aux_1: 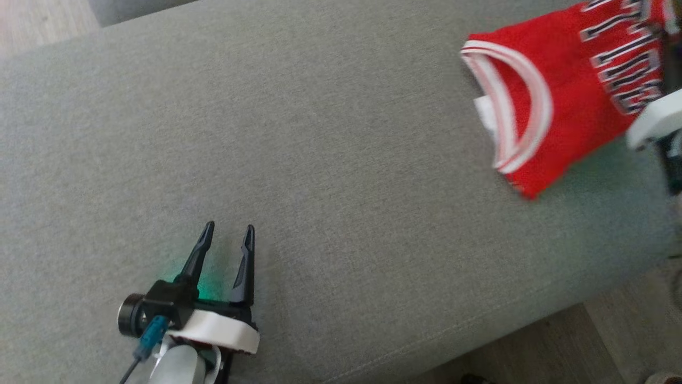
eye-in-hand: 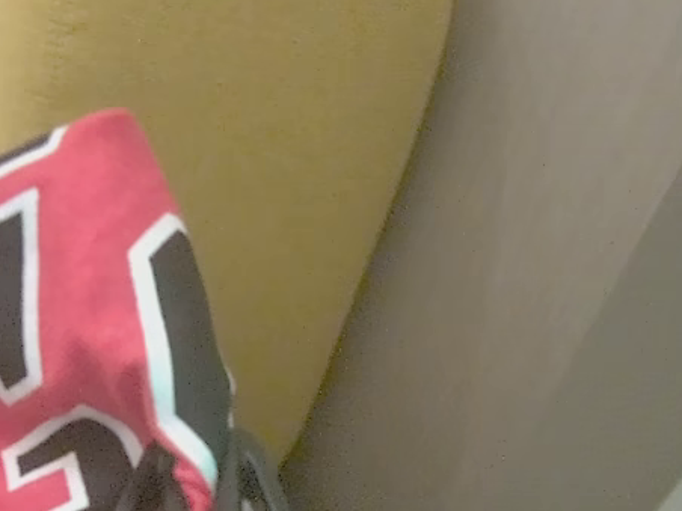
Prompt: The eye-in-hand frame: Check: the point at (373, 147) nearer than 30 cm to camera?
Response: No.

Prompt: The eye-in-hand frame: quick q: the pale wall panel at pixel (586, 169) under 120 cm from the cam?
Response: Yes.

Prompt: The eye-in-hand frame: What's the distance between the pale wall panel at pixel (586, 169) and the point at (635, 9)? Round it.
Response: 9 cm.

